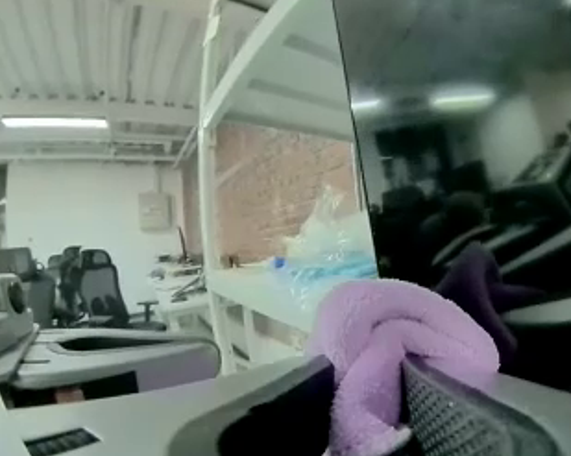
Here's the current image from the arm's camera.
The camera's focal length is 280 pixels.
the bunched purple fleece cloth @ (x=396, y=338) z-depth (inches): 4
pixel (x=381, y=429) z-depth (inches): 3
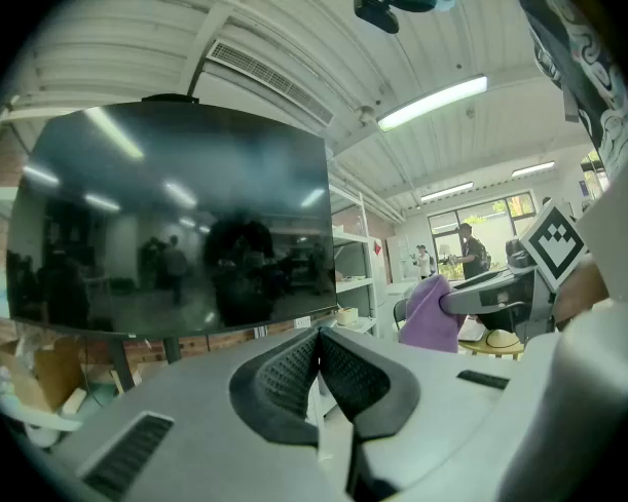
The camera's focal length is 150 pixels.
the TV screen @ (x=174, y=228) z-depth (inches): 13
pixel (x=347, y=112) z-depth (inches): 59
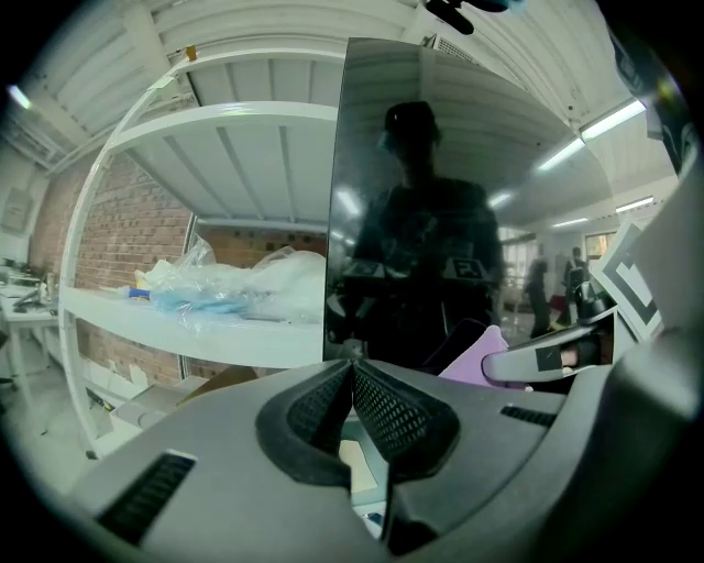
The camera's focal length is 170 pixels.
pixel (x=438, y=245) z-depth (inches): 7
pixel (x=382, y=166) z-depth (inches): 6
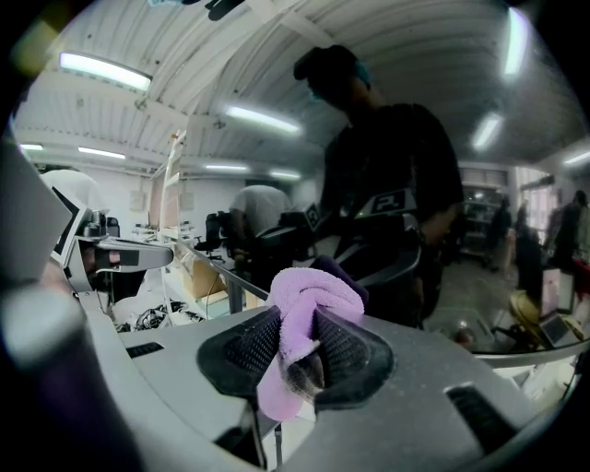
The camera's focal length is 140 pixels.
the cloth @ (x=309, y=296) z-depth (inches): 4
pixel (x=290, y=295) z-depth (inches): 4
